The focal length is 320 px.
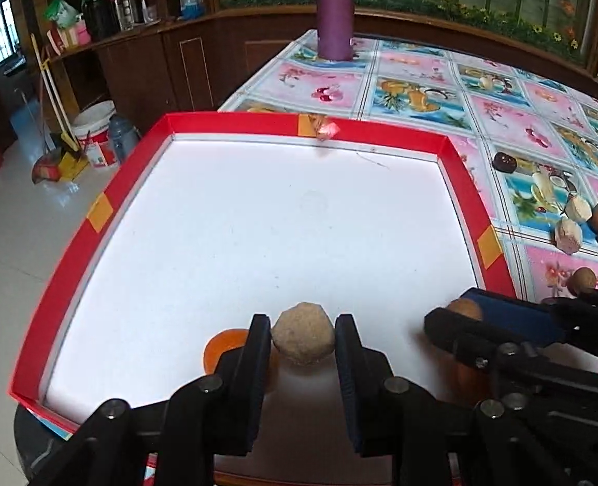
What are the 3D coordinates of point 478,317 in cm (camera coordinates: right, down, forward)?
(8.3, 3.4, 12.9)

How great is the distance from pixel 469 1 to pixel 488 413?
4.912ft

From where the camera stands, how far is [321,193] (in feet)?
0.760

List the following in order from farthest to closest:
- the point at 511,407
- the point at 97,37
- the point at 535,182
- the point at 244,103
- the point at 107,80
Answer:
the point at 107,80
the point at 97,37
the point at 244,103
the point at 535,182
the point at 511,407

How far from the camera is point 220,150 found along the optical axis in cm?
26.6

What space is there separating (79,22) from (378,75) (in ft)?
5.253

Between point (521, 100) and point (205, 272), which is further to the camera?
point (521, 100)

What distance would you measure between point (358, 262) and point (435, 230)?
66 millimetres

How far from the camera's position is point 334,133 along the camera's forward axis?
0.250m

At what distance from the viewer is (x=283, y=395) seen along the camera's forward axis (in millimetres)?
138

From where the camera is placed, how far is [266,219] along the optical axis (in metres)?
0.213

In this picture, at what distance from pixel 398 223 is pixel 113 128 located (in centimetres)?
154.3

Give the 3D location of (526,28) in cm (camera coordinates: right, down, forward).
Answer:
(99.3, -94.1, 88.2)

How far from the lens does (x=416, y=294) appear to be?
6.90 inches

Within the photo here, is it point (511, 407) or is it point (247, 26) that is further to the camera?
point (247, 26)

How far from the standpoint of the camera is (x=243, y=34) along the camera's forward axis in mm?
1155

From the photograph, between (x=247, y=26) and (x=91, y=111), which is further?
(x=91, y=111)

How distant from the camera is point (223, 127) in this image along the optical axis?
27.0 centimetres

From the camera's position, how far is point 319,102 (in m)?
0.356

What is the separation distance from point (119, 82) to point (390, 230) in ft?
5.313

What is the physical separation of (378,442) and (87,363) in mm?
159

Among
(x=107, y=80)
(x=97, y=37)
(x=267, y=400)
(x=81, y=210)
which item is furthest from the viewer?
(x=81, y=210)

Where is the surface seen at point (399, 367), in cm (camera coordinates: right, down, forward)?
(5.1, 6.2, 14.6)
